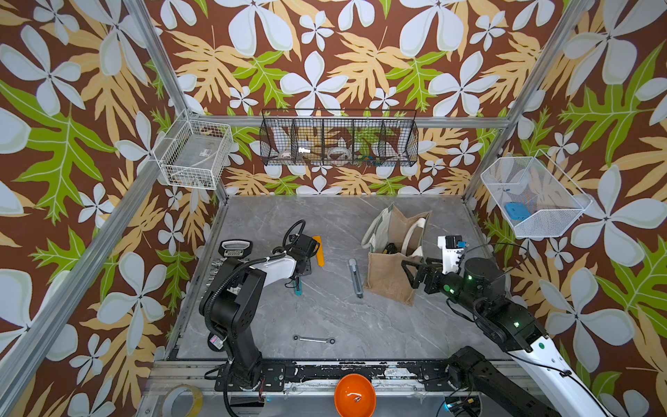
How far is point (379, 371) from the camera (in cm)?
77.0
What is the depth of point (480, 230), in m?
1.171
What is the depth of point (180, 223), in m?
0.915
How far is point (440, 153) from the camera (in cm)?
107.9
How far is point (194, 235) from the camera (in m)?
1.016
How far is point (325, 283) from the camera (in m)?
0.952
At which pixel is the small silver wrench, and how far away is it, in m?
(330, 340), 0.821 m
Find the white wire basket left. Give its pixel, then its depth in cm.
(192, 153), 86.1 cm
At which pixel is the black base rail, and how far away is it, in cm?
(427, 376), 75.5 cm
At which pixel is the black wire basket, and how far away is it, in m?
(357, 138), 0.982 m
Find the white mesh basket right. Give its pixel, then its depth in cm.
(537, 200), 83.1 cm
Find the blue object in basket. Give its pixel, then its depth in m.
(516, 211), 0.824 m
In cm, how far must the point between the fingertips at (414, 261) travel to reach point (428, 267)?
9.9
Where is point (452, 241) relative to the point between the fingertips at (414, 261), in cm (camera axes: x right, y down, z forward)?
5.2, -6.3, -11.1
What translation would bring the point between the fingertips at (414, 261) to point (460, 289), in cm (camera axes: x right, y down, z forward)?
6.2, 4.3, -12.7
